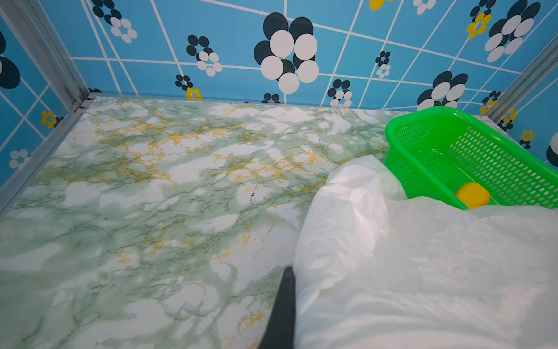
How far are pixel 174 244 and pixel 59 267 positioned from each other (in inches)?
4.74

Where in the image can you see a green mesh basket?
(433, 115)

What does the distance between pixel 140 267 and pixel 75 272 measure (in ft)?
0.223

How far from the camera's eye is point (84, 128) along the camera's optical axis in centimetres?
40.4

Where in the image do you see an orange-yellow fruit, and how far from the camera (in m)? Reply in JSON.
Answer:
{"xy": [471, 194], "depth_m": 0.339}

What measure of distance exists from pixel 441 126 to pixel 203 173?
1.679 ft

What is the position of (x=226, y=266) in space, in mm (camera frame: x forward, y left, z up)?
(290, 68, -113)

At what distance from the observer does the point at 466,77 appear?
1.814 ft

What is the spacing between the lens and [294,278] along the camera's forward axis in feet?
0.277

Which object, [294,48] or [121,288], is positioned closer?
[121,288]

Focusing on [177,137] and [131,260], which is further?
[177,137]

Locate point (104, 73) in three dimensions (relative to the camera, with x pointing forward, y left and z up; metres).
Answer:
(0.468, 0.379, 0.209)

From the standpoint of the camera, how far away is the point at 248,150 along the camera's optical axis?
418 mm

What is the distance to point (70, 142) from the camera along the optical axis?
1.257 feet

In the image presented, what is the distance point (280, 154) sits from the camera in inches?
16.58

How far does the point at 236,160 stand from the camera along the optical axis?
0.398 meters

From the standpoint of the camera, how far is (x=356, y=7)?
0.410 m

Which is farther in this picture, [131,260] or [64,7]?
[64,7]

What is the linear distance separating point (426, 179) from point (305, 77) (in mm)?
357
